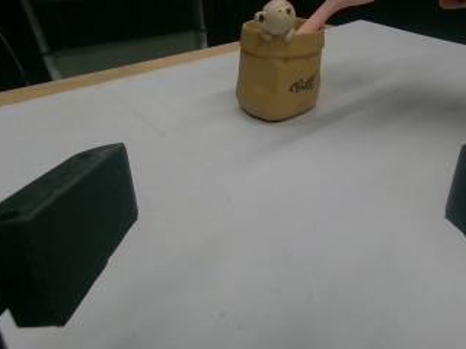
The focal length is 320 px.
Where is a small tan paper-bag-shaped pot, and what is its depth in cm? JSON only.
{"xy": [278, 83], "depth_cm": 27.3}
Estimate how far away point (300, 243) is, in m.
0.18
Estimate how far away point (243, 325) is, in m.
0.14
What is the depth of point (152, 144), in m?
0.26
